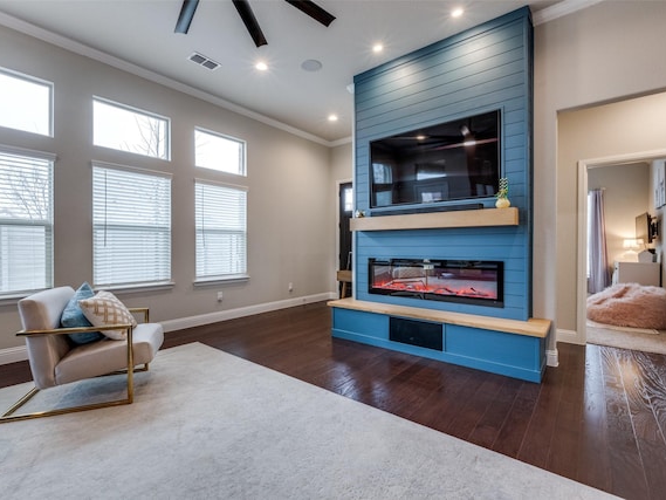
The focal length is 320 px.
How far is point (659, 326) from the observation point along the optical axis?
4.34 metres

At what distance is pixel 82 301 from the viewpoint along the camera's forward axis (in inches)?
91.9

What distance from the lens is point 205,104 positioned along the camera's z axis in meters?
4.74

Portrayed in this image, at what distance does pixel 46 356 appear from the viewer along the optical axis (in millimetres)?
2148

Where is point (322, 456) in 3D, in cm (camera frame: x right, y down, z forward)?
(-6, 113, 178)

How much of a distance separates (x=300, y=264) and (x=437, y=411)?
4.32m

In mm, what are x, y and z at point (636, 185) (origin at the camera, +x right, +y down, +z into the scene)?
(6572, -1399, 7166)

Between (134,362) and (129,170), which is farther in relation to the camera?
(129,170)

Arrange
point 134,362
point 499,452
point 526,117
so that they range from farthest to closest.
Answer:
1. point 526,117
2. point 134,362
3. point 499,452

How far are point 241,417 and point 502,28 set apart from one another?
408 cm

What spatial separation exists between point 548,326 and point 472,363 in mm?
736

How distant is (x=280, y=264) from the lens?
590cm

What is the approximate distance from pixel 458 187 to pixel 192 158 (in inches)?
141

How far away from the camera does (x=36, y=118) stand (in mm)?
3281

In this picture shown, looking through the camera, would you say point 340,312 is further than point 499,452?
Yes

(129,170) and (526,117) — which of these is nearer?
(526,117)

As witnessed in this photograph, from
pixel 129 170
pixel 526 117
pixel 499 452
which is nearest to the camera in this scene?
pixel 499 452

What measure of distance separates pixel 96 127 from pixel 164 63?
1125 millimetres

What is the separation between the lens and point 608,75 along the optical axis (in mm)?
2850

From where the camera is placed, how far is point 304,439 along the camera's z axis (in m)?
1.92

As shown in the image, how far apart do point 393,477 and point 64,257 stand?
3816 millimetres

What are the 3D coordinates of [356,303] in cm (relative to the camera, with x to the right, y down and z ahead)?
(28, 66, 397)

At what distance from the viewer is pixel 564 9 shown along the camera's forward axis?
3021 mm
